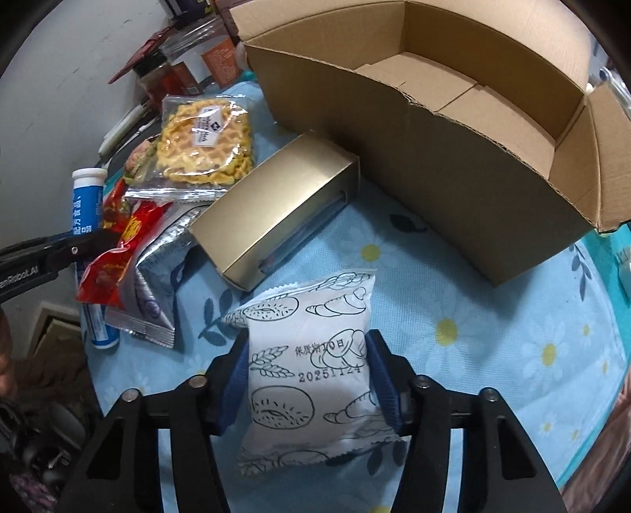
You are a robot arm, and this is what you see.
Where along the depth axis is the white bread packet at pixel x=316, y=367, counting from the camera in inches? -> 3.7 inches
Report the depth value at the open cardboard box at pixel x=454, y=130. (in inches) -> 2.6 inches
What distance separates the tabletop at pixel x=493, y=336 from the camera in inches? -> 4.5 inches
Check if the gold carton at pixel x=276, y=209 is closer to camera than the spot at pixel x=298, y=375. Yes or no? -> No
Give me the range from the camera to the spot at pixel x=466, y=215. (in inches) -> 4.0 inches
